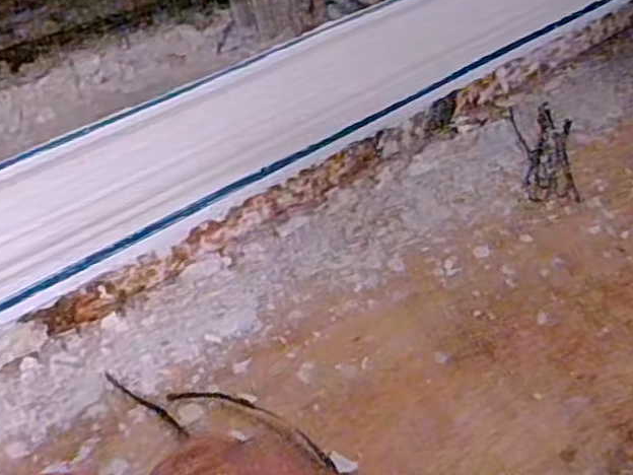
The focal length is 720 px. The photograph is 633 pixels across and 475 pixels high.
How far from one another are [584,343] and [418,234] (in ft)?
0.574

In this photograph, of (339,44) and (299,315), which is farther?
(339,44)

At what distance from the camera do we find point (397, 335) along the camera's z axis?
1.894 feet

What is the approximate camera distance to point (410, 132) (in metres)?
0.718

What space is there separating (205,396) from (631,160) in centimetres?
46.3

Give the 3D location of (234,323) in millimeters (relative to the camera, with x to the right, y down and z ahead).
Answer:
(-65, 69, 595)

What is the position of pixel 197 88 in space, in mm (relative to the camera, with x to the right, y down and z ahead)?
(-123, -155, 753)

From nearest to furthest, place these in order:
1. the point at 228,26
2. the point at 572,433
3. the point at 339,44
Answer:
the point at 572,433, the point at 339,44, the point at 228,26

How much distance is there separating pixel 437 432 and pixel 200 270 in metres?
0.245

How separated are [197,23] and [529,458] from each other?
7.956 feet

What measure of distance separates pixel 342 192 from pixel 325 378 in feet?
0.679

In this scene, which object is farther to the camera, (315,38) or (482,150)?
(315,38)

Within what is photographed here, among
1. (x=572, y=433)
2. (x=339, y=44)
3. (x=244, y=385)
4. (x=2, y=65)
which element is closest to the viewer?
(x=572, y=433)

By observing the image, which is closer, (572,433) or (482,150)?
(572,433)

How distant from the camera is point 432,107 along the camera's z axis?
2.364 ft

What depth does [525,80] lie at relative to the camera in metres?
0.817

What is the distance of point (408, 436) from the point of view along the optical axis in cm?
51.4

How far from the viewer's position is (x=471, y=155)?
73.3cm

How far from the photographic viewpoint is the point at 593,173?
2.255 feet

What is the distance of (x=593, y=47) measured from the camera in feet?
2.693

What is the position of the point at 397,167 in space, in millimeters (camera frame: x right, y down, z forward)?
(81, -69, 717)

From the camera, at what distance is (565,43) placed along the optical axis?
2.671 feet

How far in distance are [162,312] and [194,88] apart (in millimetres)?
263
